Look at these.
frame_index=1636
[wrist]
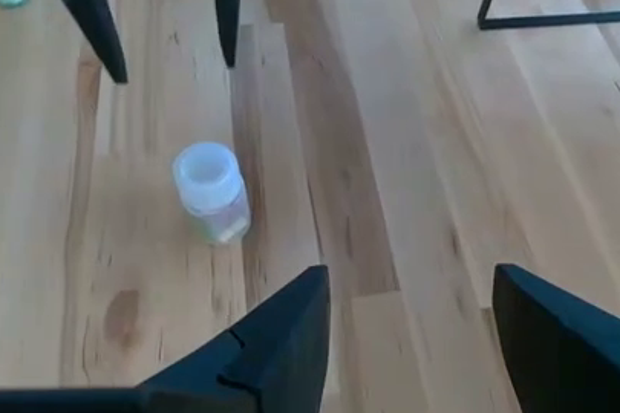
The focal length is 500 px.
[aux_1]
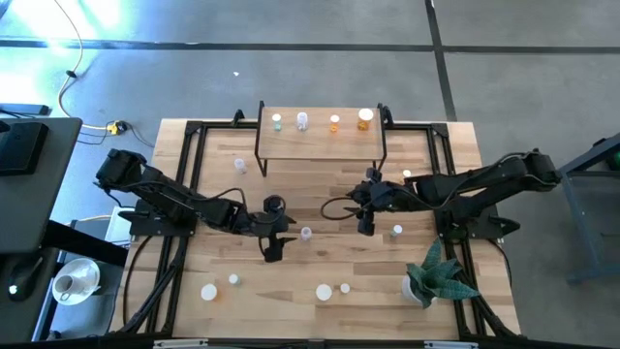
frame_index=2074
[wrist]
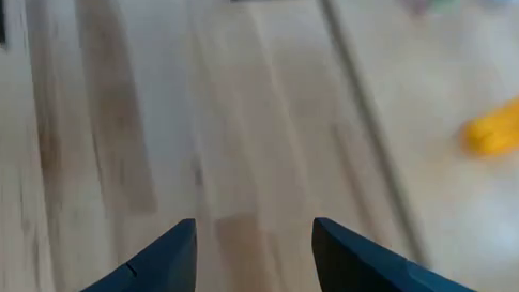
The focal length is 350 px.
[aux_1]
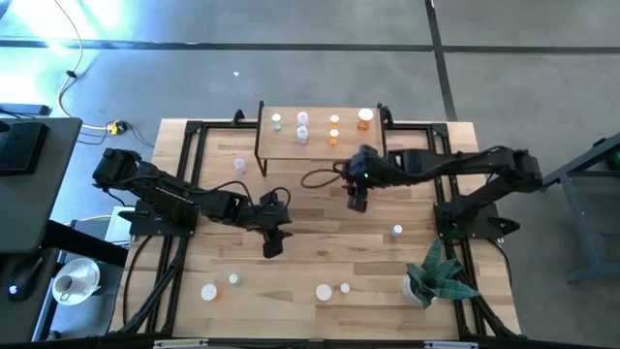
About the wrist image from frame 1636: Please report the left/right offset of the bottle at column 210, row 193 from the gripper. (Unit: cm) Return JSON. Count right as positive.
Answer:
{"right_cm": -9.1}
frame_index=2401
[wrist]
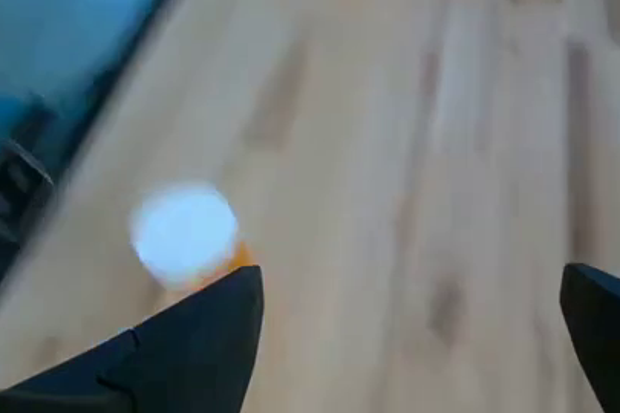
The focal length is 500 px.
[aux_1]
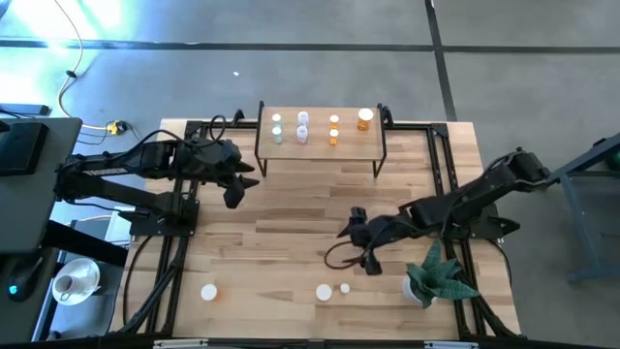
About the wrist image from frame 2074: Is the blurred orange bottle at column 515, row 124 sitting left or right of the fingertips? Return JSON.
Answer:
{"result": "right"}
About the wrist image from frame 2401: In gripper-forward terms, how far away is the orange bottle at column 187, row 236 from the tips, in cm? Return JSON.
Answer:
{"result_cm": 10.8}
